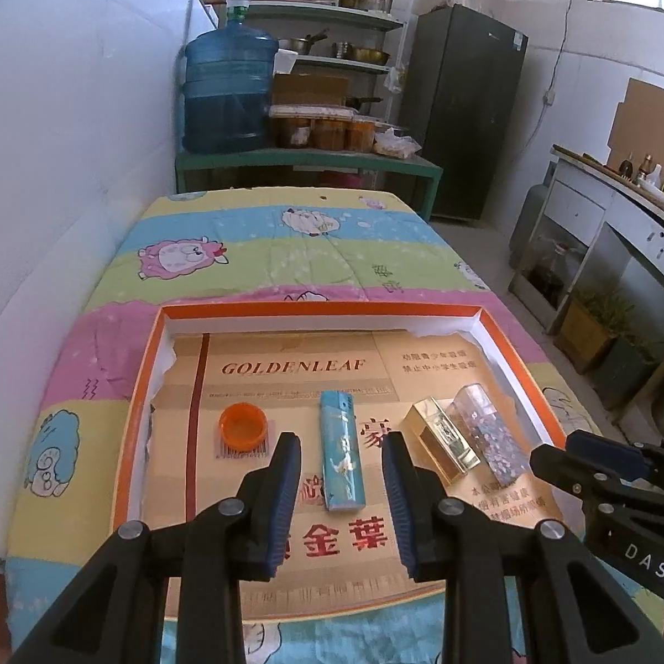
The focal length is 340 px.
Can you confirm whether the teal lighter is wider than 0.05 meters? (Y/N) N
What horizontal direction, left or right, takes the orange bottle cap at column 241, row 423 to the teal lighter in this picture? right
